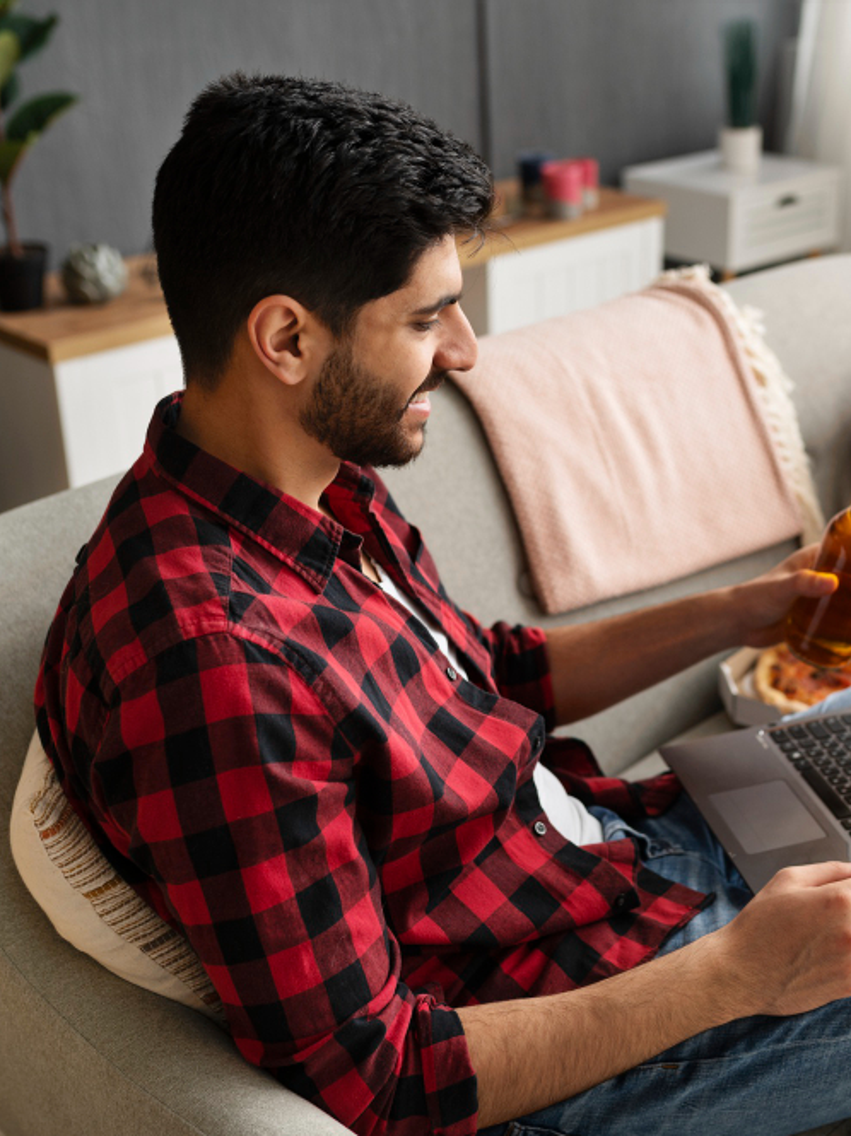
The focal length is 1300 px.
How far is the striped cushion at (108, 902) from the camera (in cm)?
91.1
